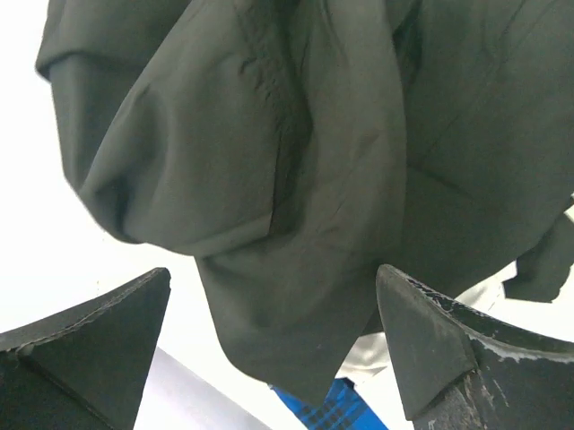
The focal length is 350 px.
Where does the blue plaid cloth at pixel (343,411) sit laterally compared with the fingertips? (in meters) 0.056 m right
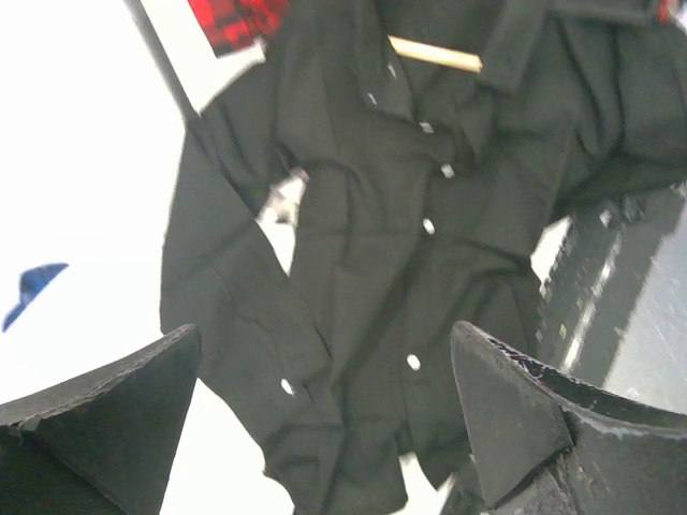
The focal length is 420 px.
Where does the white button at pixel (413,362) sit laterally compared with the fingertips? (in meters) 0.080 m right
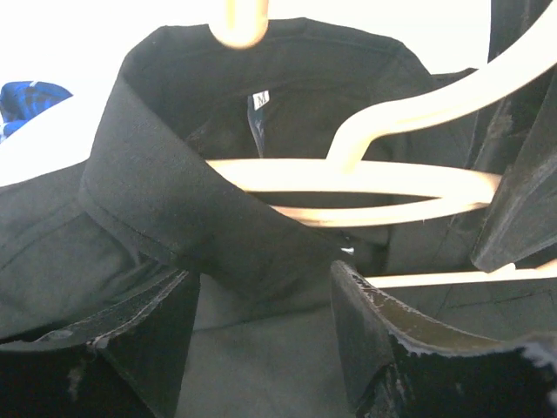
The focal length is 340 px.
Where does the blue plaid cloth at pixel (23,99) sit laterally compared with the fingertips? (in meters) 0.197 m left
